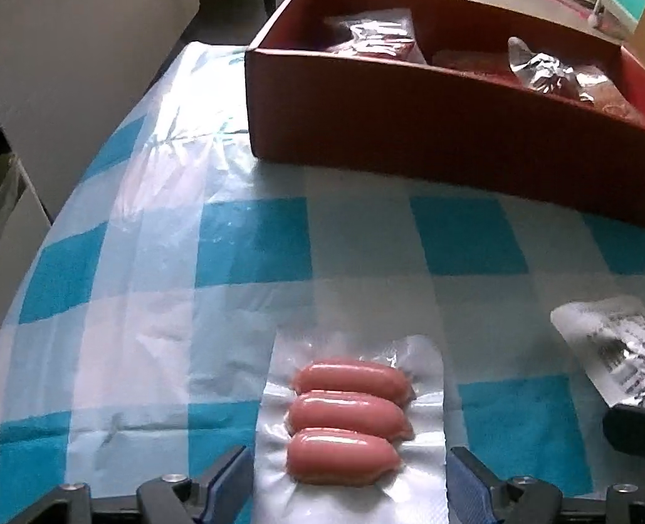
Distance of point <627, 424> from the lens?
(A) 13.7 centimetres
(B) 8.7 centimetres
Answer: (A) 13.7 centimetres
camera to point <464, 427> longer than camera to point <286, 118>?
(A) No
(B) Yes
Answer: (A) No
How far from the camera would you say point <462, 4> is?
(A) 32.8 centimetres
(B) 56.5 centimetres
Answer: (A) 32.8 centimetres
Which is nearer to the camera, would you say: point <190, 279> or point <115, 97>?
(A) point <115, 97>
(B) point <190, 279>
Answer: (B) point <190, 279>
